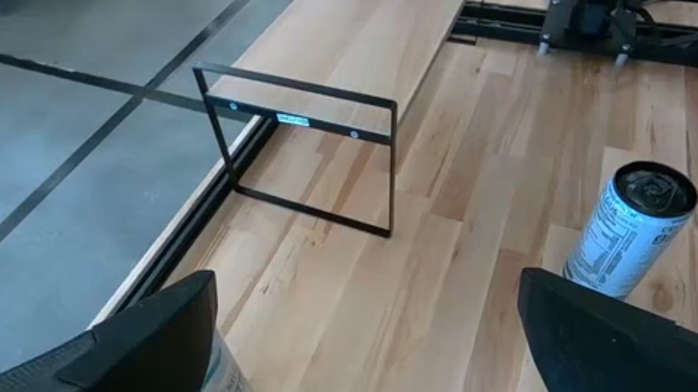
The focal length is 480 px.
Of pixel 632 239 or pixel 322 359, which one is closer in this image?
pixel 632 239

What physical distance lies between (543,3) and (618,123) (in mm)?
297

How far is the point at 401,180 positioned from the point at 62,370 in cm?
52.8

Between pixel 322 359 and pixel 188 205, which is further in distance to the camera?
pixel 188 205

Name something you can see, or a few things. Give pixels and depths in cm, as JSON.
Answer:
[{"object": "tall silver can", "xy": [629, 230], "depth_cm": 34.9}, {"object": "tabletop", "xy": [441, 326], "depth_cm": 45.1}]

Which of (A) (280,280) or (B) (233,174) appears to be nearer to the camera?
(A) (280,280)

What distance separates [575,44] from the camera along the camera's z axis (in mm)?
711

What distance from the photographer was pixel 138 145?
6.286ft

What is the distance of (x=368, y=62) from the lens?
0.488 m

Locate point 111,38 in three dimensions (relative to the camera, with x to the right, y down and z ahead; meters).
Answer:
(-1.270, -0.842, 2.489)

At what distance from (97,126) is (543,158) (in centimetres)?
196.3

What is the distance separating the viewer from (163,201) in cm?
170.3

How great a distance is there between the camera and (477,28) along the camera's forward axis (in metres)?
0.766

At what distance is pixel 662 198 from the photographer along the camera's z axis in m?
0.339

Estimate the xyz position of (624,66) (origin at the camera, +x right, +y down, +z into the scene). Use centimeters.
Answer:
(39.3, -18.5, 69.8)

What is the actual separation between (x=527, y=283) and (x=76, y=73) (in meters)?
2.659

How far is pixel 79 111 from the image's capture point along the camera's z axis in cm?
208.5

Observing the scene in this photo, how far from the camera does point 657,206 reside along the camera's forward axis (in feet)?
1.099
